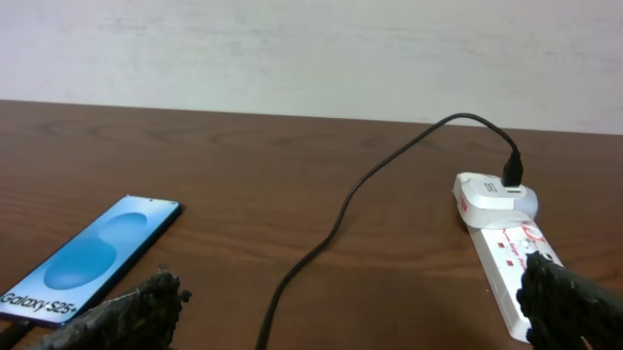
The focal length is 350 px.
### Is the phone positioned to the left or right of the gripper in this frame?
Left

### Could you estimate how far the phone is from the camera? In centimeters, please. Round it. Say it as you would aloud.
Twenty-nine centimetres

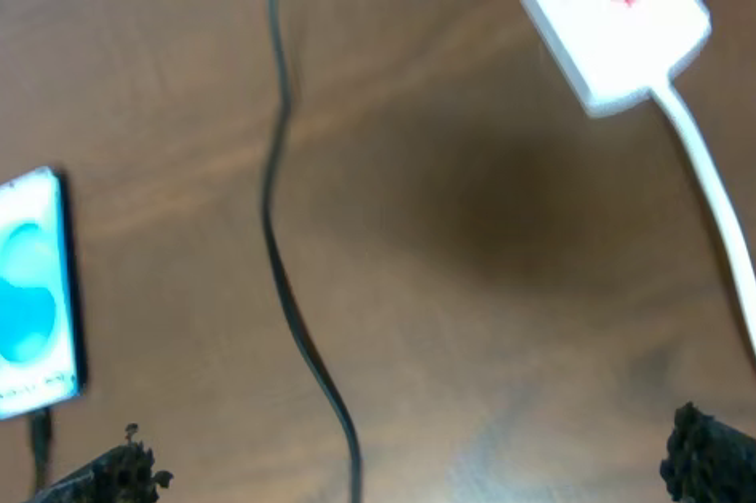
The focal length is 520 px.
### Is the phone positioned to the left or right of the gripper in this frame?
Left

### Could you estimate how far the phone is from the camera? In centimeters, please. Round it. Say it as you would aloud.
Thirty-four centimetres

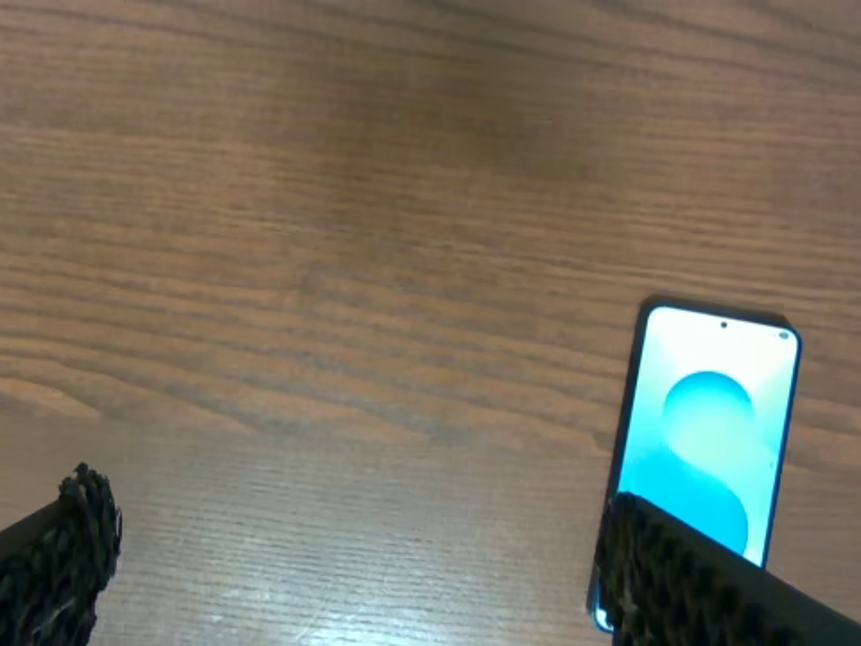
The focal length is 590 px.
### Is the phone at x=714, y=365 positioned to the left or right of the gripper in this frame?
Right

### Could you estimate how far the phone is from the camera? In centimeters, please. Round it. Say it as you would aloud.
Twenty-seven centimetres

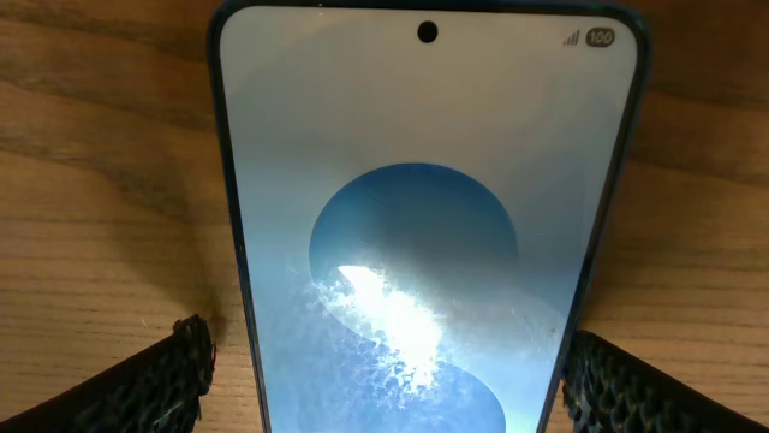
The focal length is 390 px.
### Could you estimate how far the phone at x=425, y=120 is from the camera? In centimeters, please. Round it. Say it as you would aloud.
Seven centimetres

